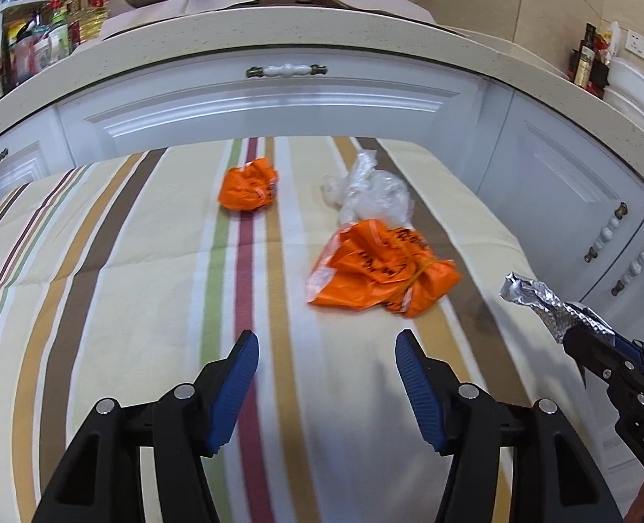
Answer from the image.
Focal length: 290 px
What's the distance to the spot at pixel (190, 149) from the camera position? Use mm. The spot at pixel (190, 149) sits about 320 mm away.
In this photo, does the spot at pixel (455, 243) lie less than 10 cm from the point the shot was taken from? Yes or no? No
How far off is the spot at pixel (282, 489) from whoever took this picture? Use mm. The depth is 100 mm.
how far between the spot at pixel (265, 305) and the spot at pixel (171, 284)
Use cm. Just about 6.9 cm.
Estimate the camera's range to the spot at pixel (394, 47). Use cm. The depth is 34.3 cm.
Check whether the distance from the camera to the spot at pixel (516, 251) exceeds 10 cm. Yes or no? Yes
